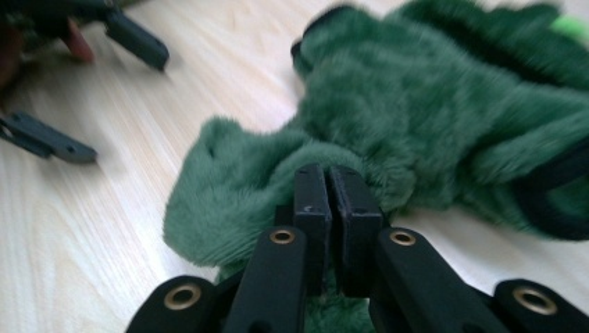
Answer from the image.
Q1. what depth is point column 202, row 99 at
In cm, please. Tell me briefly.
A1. About 20.4 cm.

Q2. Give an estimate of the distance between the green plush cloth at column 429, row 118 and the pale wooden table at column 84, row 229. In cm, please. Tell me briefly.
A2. Estimated: 18.2 cm.

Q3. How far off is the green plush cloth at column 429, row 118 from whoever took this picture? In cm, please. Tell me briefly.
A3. Maybe 11.7 cm.

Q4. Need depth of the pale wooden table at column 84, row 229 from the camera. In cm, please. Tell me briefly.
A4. Close to 16.3 cm.

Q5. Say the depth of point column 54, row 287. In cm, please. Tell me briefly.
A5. Close to 14.9 cm.

